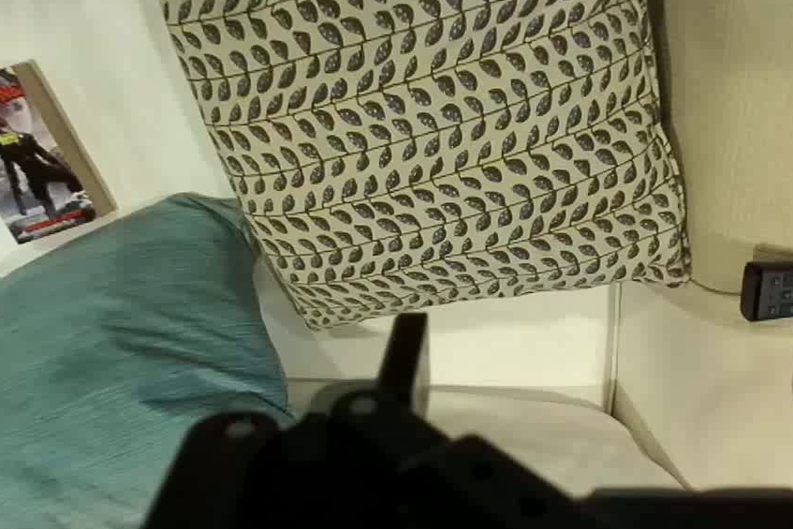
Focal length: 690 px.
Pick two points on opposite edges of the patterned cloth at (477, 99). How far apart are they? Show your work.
Real size ≈ 40.1 cm
Endpoints: (210, 131), (655, 78)
Size in pixels = √((655 - 210)² + (131 - 78)²) = 448 px
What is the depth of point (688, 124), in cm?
64.6
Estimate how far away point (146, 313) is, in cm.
69.0
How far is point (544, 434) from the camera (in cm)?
84.6
